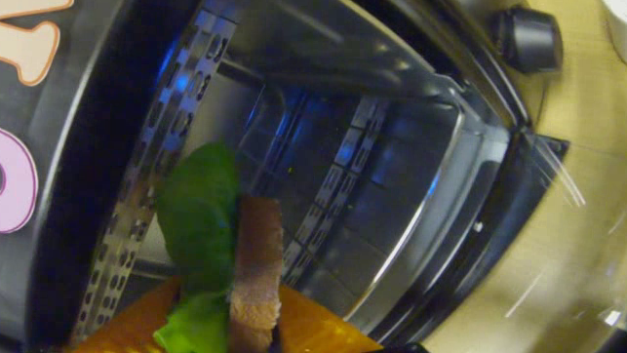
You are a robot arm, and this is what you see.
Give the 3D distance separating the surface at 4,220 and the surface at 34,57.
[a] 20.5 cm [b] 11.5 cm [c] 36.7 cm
[c]
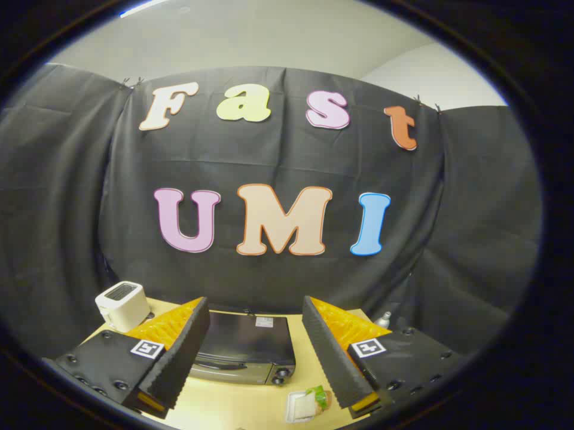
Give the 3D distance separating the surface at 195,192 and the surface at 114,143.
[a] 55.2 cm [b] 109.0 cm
[a]
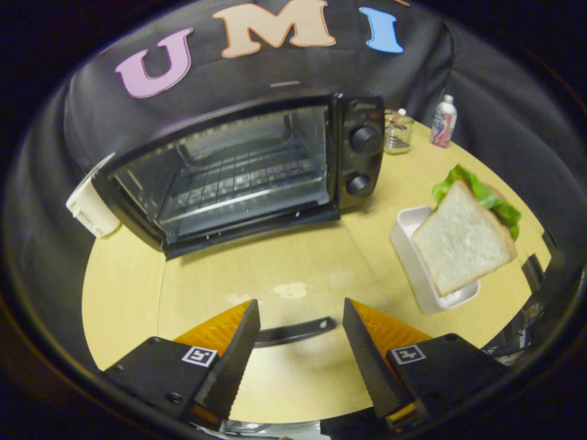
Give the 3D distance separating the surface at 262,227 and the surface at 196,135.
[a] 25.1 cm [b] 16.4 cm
[b]
